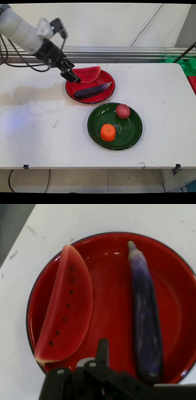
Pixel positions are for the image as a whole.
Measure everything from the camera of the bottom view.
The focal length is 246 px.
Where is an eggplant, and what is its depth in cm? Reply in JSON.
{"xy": [145, 314], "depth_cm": 32.6}
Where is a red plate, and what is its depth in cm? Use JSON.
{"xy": [178, 289], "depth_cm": 35.9}
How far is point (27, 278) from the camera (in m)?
0.397
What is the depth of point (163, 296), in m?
0.367
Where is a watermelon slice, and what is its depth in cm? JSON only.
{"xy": [65, 310], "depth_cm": 30.7}
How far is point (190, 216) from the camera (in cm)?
41.3
